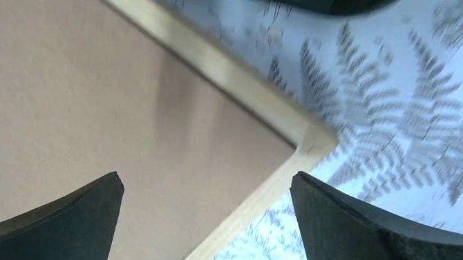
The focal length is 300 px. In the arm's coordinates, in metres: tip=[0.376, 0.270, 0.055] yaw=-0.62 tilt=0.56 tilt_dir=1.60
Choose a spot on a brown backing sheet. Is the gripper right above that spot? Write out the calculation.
Brown backing sheet: at (57, 101)
Going straight down, the gripper lands at: (228, 146)
Gap right in the picture ≈ -0.128 m
Gap up in the picture ≈ 0.016 m
Picture right, in the arm's axes = (cos(yaw), sin(yaw)) = (cos(-0.62), sin(-0.62)) = (0.814, -0.581)
Picture up, in the arm's axes = (-sin(yaw), cos(yaw)) = (0.581, 0.814)
Move = gap right × picture right + gap up × picture up = -0.128 × (0.814, -0.581) + 0.016 × (0.581, 0.814) = (-0.095, 0.087) m
Goal = tip + move = (0.376, 0.270) + (-0.095, 0.087) = (0.281, 0.357) m
Length of the move = √((-0.095)² + 0.087²) = 0.129 m
Lined up (within 0.02 m)? 0.129 ≥ 0.02, so no
